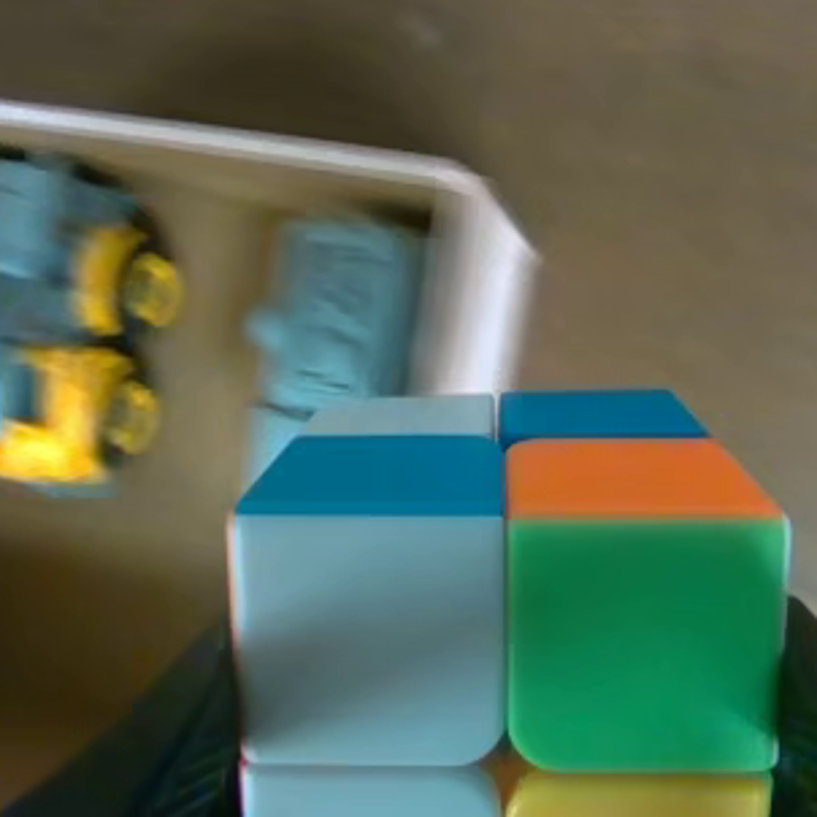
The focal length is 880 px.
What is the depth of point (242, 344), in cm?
30.5
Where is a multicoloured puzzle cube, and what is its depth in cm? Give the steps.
Location: (512, 561)
Opposite edges: (234, 605), (783, 605)
Apparent size = 783 - 234 = 549 px
True size: about 5.1 cm
Distance = focal length * true size / apparent size = 880 * 5.1 / 549 = 8.2 cm
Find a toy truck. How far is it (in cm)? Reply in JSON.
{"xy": [20, 304], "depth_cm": 24.5}
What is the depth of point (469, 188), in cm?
19.6
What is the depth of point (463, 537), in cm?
8.1
